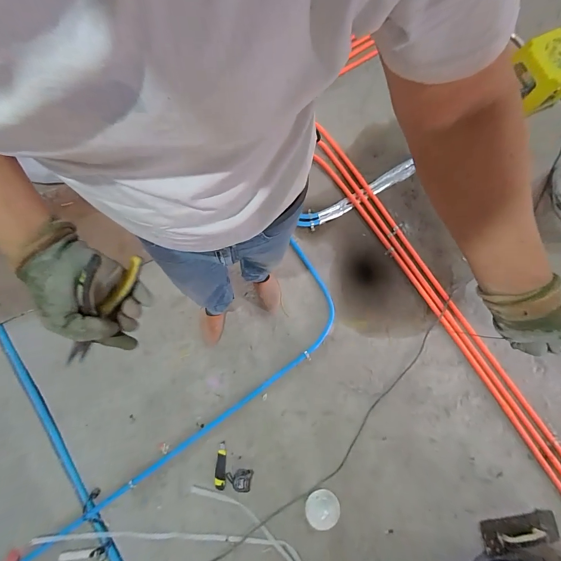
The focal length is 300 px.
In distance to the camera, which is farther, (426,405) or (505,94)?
(426,405)

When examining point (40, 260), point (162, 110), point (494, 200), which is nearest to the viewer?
point (162, 110)

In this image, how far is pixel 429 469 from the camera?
1174 mm

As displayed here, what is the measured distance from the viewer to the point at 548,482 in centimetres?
116.5

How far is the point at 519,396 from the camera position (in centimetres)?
122.1

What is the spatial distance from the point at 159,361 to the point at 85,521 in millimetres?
595

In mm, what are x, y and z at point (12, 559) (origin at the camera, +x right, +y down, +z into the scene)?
(-907, 946, 1032)

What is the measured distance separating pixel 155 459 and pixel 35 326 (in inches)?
28.22

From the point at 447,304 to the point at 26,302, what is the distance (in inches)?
68.60

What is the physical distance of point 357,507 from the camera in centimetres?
113.0

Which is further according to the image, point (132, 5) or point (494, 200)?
point (494, 200)

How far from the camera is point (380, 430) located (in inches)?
47.32

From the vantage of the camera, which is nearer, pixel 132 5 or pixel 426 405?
pixel 132 5

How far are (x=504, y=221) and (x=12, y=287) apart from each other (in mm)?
1632

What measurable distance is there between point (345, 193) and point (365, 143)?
30.1 centimetres

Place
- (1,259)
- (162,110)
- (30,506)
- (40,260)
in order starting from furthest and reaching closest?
(1,259), (30,506), (40,260), (162,110)

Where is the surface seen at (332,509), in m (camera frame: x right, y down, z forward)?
(0.191, 0.845, 1.121)

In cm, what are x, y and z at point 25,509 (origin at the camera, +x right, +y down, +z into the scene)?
(-91.7, 82.5, 109.7)

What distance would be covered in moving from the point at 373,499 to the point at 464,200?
125.0 centimetres

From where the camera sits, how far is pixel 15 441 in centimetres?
117.0

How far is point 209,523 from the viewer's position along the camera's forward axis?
1.139m

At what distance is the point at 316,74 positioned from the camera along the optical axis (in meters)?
0.189

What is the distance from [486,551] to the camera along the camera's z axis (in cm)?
109.7
